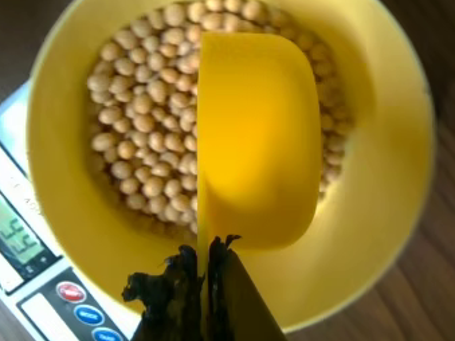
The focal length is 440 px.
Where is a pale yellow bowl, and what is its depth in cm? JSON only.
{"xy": [316, 274], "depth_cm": 14.4}
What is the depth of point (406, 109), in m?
0.125
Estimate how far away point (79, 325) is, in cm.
21.7
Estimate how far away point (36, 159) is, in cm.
13.6
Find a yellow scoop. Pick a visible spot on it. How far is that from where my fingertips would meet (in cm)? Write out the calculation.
Where the fingertips would meet: at (189, 290), depth ≈ 9.5 cm
Yellow scoop: at (258, 108), depth ≈ 12.0 cm
Ahead = object depth − fingertip depth = 12.0 − 9.5 = 2.5 cm
Right of the fingertips ≈ 1.9 cm
Down from the fingertips ≈ -4.1 cm
Total distance = √(ahead² + right² + down²) = √(2.5² + 1.9² + (-4.1)²) = 5.2 cm
